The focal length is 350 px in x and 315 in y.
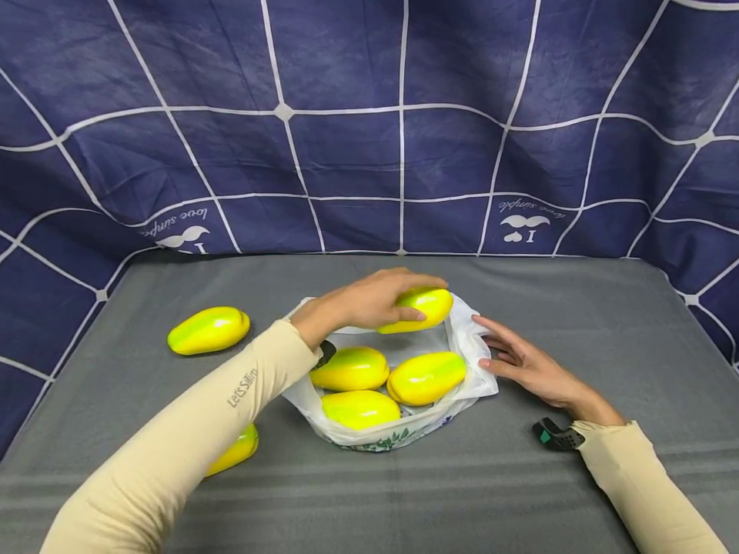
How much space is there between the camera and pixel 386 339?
57.4cm

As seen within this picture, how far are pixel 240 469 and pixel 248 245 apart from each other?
403 mm

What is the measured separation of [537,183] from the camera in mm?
540

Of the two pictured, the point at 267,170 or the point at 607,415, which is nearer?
the point at 607,415

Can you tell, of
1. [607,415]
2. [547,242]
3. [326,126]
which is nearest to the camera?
[607,415]

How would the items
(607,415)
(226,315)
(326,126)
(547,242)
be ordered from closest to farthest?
(607,415) → (326,126) → (226,315) → (547,242)

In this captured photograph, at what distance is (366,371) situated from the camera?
0.47m

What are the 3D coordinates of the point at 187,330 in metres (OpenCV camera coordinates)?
(-0.262, 0.086, 0.525)

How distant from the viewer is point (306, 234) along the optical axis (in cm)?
67.0

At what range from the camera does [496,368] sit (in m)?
0.46

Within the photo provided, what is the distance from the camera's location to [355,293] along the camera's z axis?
1.178 ft

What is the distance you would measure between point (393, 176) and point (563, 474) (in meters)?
0.50

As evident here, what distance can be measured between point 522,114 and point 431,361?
37.2 cm

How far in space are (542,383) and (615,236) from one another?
0.39 meters

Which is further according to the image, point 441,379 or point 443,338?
point 443,338

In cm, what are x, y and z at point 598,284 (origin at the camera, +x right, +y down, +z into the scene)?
(42.5, 1.6, 63.6)

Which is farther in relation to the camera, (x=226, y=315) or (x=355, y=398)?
(x=226, y=315)

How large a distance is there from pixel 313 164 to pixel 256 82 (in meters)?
0.13

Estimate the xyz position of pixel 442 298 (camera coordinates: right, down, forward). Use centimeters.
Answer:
(9.5, 3.2, 46.0)

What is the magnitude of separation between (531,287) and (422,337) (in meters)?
0.24

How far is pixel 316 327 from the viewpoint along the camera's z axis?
0.33 meters

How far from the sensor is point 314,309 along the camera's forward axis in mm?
348

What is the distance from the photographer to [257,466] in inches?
17.43
